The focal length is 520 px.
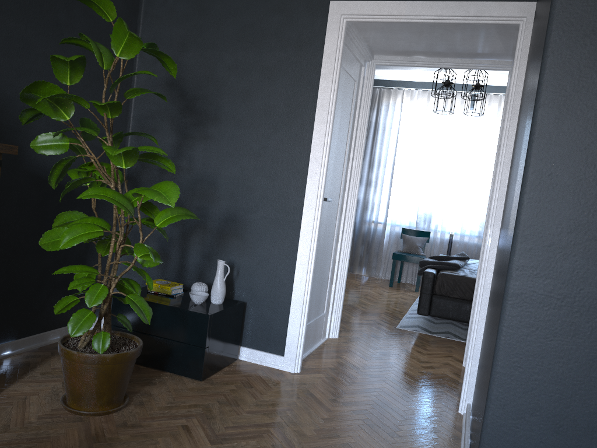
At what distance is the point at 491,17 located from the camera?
2.80 m

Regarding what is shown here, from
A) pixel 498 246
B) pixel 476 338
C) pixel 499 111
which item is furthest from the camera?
pixel 499 111

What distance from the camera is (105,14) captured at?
2.39 meters

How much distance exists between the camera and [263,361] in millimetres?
3316

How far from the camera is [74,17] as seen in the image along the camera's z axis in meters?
3.02

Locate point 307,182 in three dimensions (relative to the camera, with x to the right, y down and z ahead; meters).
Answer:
(0.06, -0.31, 3.17)

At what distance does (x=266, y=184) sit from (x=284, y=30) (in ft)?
3.15

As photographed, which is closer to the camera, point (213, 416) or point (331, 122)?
point (213, 416)

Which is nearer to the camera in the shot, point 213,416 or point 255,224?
point 213,416

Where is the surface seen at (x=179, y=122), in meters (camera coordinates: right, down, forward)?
(-0.80, -0.74, 3.49)

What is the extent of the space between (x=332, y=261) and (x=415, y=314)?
1.92m

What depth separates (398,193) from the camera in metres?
7.49

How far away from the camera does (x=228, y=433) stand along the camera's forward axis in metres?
2.35

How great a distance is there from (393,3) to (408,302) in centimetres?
386

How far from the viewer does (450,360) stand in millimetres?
3944

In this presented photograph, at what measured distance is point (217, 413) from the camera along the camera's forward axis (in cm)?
254

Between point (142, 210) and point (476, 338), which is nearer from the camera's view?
point (142, 210)

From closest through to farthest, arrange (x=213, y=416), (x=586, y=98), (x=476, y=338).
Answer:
(x=586, y=98), (x=213, y=416), (x=476, y=338)

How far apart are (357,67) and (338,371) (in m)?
2.17

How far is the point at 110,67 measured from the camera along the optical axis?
2364 millimetres

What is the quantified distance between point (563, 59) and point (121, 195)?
1801 mm

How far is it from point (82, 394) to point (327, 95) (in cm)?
208

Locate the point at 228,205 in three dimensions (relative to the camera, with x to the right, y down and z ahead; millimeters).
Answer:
(-457, -175, 3389)
